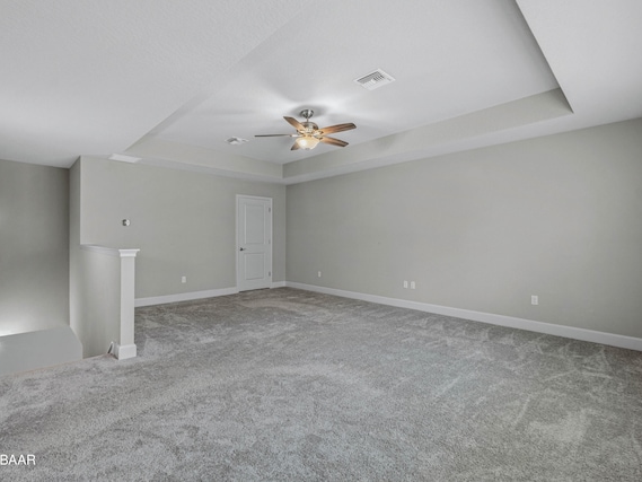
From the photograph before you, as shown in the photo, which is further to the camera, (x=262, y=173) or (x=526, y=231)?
(x=262, y=173)

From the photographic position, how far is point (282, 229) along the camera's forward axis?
7.71 metres

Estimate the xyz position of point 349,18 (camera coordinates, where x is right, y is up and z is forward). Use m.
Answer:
(0.19, 1.54, 2.35)

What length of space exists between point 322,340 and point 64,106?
3.47 m

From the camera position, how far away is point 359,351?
11.4 feet

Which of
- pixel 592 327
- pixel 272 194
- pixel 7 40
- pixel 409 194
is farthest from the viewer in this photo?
pixel 272 194

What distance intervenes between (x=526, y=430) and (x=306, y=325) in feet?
8.95

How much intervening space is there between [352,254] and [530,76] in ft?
12.8

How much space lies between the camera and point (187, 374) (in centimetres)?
282

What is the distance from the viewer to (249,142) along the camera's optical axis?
17.3ft

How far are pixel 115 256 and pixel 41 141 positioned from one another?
214 cm

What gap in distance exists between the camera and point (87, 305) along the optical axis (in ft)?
14.9

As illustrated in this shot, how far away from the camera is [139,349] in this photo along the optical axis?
3408mm

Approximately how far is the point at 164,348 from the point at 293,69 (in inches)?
120

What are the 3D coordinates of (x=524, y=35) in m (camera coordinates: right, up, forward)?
(1.51, 1.53, 2.58)

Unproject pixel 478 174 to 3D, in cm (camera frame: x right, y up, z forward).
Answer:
(221, 94, 484)

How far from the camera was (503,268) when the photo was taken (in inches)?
182

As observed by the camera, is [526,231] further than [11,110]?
Yes

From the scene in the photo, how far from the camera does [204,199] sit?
6323 mm

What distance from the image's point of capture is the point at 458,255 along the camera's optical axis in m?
5.06

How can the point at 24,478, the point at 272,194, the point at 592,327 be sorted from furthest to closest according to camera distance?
the point at 272,194
the point at 592,327
the point at 24,478

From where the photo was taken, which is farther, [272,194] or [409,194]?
[272,194]

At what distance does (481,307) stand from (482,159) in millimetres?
2067
